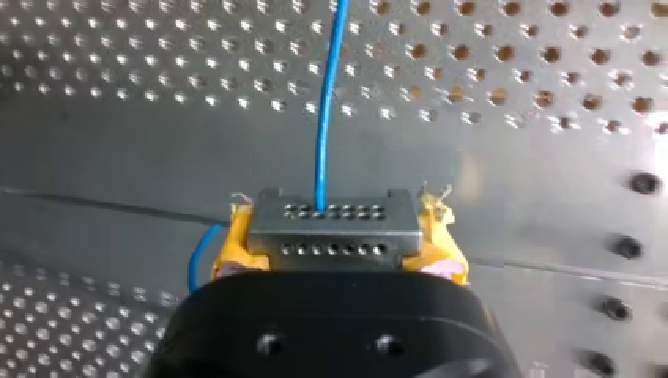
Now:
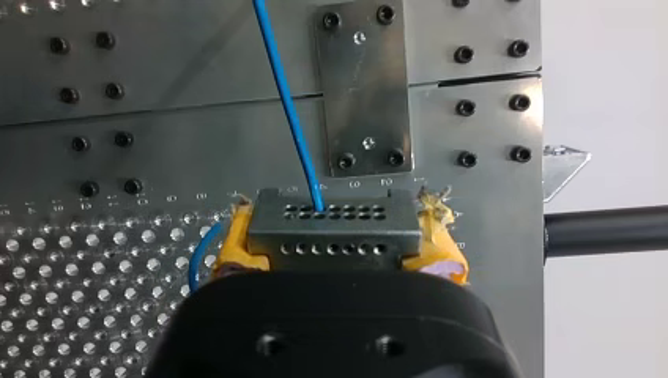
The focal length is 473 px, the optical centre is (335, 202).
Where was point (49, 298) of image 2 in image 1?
out of view
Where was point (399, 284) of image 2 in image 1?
on the gripper
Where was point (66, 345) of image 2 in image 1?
out of view
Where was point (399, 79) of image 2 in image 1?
out of view
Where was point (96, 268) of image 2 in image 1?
out of view
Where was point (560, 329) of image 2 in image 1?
out of view
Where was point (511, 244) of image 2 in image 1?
out of view
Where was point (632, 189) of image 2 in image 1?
out of view
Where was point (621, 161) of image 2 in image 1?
out of view
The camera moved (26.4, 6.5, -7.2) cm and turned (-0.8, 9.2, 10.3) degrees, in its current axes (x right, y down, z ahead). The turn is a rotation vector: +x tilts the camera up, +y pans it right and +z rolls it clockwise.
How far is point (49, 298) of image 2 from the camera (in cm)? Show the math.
Same point in image 1: out of view, so can't triangulate
Depth ≈ 32.9 cm
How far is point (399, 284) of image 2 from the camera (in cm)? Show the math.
Same point in image 1: it moves with the camera, so can't triangulate
Depth ≈ 8.8 cm
